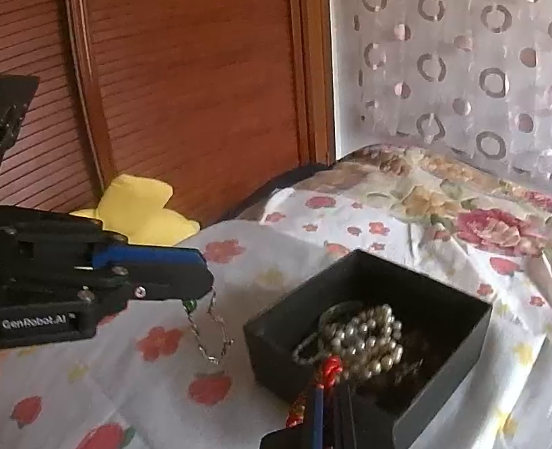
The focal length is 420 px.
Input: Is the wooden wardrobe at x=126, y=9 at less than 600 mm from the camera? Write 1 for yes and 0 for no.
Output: 0
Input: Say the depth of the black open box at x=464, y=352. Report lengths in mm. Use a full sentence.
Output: Judging by eye, the black open box at x=464, y=352 is 244 mm from the camera.
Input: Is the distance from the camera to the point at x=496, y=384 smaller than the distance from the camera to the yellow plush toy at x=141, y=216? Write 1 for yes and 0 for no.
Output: 1
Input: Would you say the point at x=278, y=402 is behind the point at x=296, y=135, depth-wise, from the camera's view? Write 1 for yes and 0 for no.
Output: 0
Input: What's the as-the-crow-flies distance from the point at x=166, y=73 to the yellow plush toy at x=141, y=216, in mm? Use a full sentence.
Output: Between the point at x=166, y=73 and the yellow plush toy at x=141, y=216, the distance is 413 mm.
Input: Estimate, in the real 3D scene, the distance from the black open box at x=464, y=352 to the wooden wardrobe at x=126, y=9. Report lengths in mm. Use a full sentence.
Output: The Euclidean distance from the black open box at x=464, y=352 to the wooden wardrobe at x=126, y=9 measures 939 mm.
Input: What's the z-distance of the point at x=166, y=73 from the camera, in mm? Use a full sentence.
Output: The range from the camera to the point at x=166, y=73 is 955 mm.
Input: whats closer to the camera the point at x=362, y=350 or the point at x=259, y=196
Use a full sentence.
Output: In this photo, of the point at x=362, y=350 and the point at x=259, y=196, the one closer to the camera is the point at x=362, y=350.
